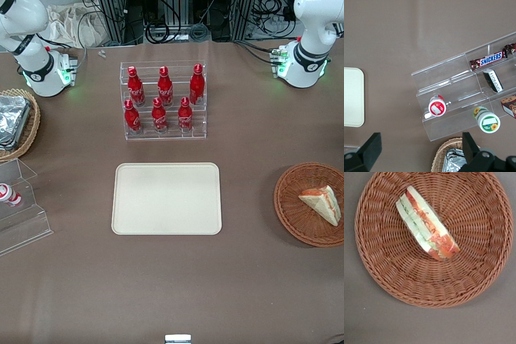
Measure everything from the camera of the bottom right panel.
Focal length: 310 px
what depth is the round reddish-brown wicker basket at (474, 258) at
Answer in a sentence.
The round reddish-brown wicker basket at (474, 258) is at a depth of 62.6 centimetres.

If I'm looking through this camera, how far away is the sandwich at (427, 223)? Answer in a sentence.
The sandwich at (427, 223) is at a depth of 55.7 centimetres.

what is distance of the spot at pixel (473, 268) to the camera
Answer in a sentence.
Seen from the camera, the spot at pixel (473, 268) lies at a depth of 62.5 centimetres.

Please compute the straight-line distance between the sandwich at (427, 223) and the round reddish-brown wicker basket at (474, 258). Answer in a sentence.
A string stretched from the sandwich at (427, 223) to the round reddish-brown wicker basket at (474, 258) would measure 13.1 centimetres.

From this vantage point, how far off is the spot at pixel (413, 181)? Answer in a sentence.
The distance between the lens and the spot at pixel (413, 181) is 62.1 centimetres.

